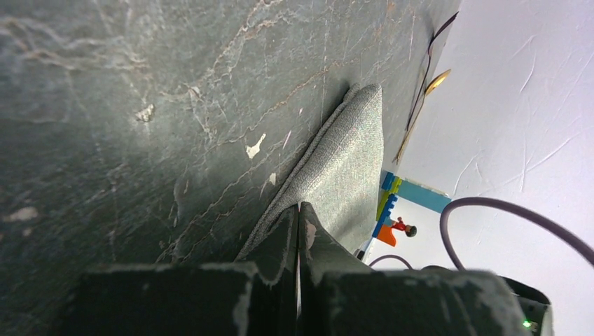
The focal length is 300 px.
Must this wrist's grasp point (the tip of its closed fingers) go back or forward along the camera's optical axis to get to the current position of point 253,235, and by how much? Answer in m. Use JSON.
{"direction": "back", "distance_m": 0.023}

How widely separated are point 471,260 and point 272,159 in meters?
0.787

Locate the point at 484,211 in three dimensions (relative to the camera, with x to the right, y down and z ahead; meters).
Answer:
(0.415, 0.096, 0.684)

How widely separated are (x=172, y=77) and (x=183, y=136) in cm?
1.5

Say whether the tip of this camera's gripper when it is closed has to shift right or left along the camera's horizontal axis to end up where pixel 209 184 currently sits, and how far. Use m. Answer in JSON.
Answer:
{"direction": "left", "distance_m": 0.025}

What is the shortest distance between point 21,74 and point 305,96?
0.093 metres

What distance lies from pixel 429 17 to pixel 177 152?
12.99 inches

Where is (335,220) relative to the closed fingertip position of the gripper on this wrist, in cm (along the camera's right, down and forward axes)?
(2.3, 1.4, 4.3)

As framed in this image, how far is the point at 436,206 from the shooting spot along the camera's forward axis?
21.85 inches

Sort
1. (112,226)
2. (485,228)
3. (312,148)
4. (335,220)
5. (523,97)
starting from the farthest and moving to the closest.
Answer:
1. (485,228)
2. (523,97)
3. (335,220)
4. (312,148)
5. (112,226)

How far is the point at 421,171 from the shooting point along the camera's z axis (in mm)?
714

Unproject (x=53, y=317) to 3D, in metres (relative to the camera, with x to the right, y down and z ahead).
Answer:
(-0.050, 0.030, 0.060)

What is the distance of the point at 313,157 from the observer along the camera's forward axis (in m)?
0.145

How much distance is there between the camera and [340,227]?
0.690 feet

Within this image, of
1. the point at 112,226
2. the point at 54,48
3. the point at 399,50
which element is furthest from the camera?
the point at 399,50

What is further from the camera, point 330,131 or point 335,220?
point 335,220

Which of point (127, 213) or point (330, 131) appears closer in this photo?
point (127, 213)

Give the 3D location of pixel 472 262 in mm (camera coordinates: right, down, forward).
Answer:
(419, 229, 737)

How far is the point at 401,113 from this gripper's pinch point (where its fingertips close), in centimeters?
30.5

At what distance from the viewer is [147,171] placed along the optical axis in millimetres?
68

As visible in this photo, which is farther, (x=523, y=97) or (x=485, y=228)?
(x=485, y=228)

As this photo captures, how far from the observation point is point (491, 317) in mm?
30

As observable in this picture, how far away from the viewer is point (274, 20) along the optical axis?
0.087 meters

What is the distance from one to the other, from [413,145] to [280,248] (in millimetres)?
673

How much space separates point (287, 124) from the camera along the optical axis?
0.392 feet

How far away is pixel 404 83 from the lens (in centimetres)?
32.9

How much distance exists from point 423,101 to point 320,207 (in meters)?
0.532
